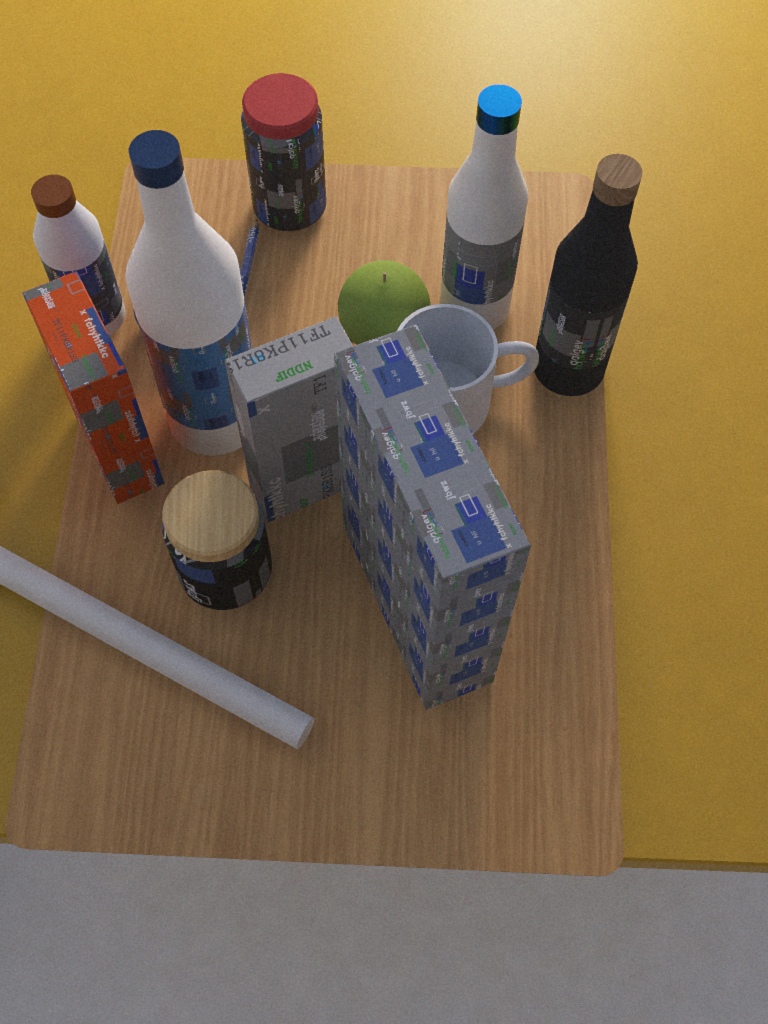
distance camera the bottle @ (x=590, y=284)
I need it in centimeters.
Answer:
The scene depth at the bottle @ (x=590, y=284) is 85.9 centimeters.
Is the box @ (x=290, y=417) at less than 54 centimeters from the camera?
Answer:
no
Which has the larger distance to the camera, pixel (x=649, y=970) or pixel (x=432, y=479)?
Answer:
Of pixel (x=649, y=970) and pixel (x=432, y=479), the camera is farther from pixel (x=649, y=970).
